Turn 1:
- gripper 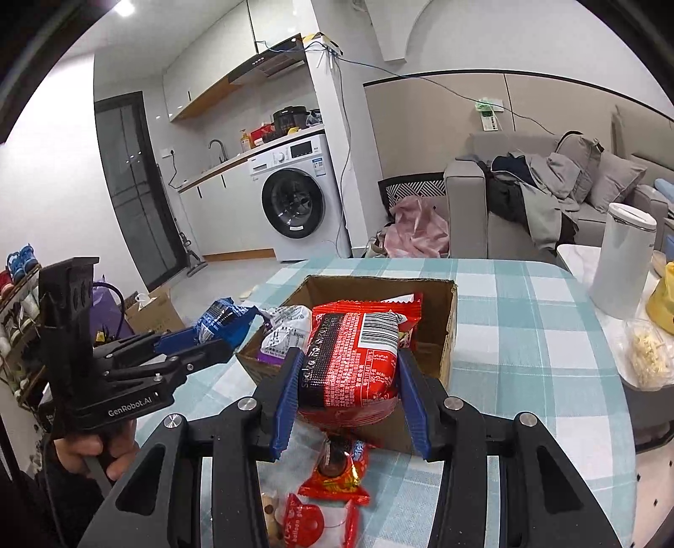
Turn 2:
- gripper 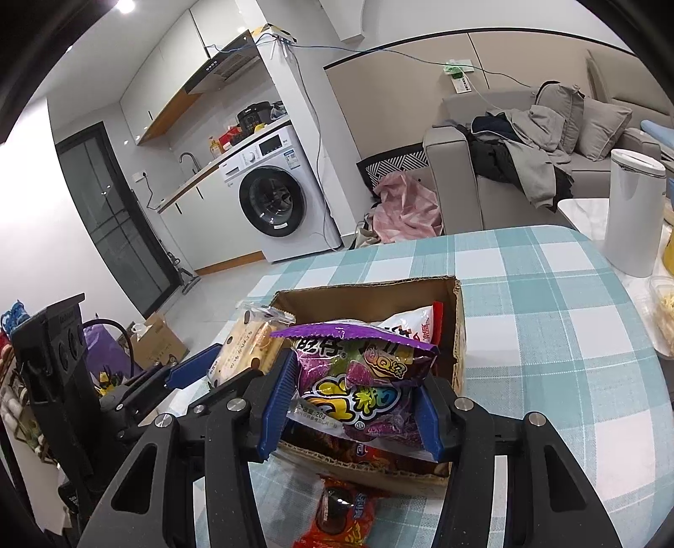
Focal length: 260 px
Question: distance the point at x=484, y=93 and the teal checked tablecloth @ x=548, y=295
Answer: About 1.83 m.

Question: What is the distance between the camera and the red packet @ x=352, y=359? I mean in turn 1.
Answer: About 0.11 m.

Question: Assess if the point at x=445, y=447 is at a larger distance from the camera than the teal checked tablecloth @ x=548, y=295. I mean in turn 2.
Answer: No.

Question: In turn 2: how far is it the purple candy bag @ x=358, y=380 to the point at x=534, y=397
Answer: About 0.22 m.

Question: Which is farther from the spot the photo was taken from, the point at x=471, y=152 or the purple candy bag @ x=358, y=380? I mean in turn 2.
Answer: The point at x=471, y=152.

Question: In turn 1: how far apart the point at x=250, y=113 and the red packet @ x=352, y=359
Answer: About 2.82 m.

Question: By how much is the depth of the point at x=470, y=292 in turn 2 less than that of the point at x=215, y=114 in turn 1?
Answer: 1.78 m.

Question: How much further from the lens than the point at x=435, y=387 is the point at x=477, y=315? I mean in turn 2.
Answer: About 0.22 m.

